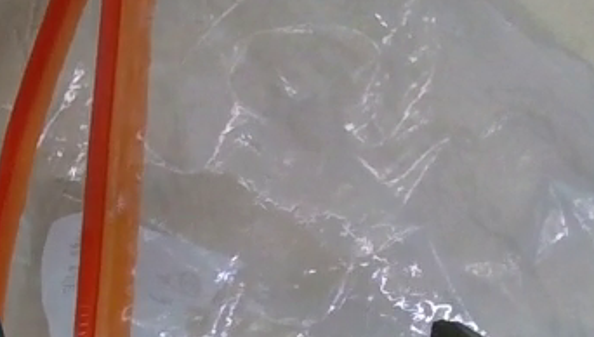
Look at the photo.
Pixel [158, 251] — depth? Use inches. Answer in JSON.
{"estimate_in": 9.3}

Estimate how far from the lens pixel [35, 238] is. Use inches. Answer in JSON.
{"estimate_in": 8.4}

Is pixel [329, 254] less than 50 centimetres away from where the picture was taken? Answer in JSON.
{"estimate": true}

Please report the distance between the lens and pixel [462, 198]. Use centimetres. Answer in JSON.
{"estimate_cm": 29.4}

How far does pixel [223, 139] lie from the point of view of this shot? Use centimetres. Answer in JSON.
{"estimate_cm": 23.0}

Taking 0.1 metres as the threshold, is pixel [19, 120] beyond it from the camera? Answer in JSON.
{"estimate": true}

